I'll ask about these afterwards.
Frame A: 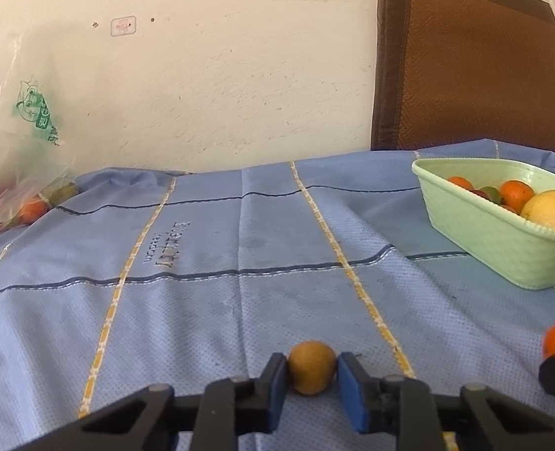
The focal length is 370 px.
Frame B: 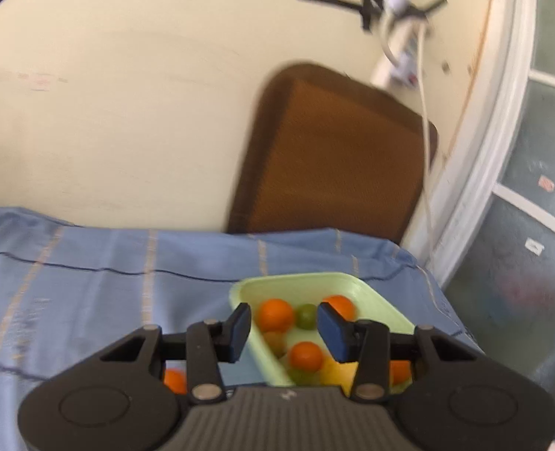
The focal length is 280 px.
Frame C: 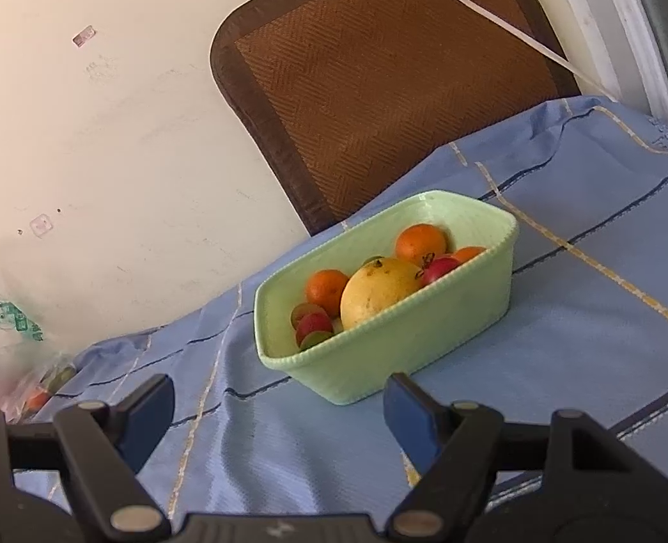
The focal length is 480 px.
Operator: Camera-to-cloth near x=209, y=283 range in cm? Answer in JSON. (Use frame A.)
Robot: {"estimate_cm": 24.3}
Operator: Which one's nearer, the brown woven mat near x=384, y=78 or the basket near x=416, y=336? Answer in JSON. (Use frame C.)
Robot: {"estimate": "basket"}
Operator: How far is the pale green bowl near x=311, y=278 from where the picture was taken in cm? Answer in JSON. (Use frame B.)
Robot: {"estimate_cm": 31.6}
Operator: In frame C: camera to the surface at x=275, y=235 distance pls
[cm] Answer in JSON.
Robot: {"estimate_cm": 60.3}
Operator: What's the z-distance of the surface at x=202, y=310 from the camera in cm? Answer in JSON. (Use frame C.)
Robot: {"estimate_cm": 61.9}
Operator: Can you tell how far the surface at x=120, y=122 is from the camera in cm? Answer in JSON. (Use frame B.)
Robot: {"estimate_cm": 31.6}
